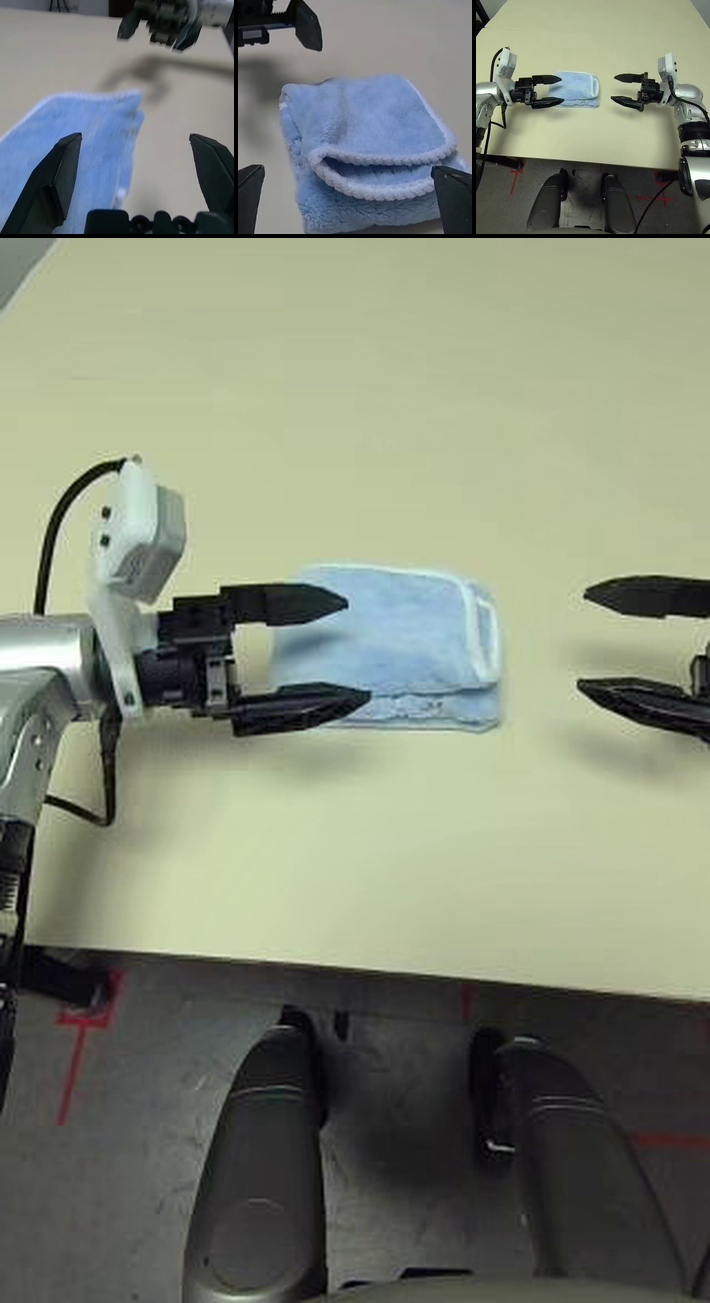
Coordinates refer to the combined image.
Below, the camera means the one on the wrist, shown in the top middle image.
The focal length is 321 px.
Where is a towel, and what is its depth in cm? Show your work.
Location: (358, 118)
Edges: (290, 161), (456, 141)
Apparent size = sqrt((456 - 290)^2 + (161 - 141)^2) = 167 px
Real size: about 11.7 cm
Distance = focal length * real size / apparent size = 321 * 11.7 / 167 = 22.5 cm
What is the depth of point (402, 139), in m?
0.230
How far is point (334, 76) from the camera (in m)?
0.389
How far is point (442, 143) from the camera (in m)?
0.219
